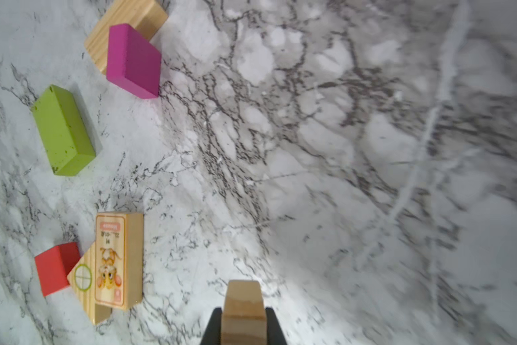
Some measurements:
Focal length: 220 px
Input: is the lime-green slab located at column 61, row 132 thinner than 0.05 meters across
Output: Yes.
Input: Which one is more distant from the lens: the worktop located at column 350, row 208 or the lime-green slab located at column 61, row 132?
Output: The lime-green slab.
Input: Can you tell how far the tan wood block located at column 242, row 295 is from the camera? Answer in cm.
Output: 8.3 centimeters.
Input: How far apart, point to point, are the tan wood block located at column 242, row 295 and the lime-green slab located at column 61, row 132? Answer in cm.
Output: 18.0 centimeters.
